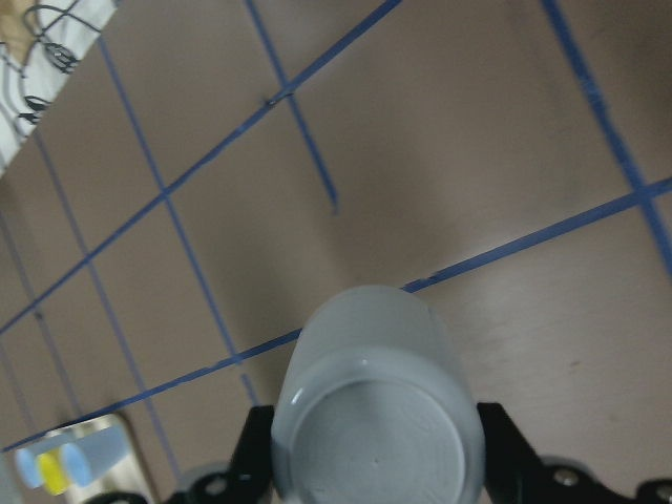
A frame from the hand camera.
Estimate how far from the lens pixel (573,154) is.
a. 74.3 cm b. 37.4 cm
b. 37.4 cm

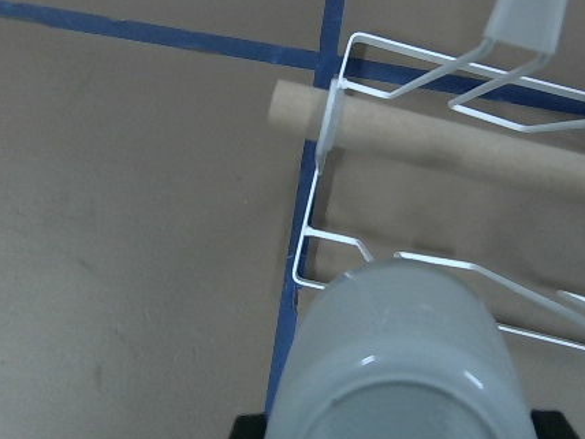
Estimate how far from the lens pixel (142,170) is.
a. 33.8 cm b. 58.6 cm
a. 33.8 cm

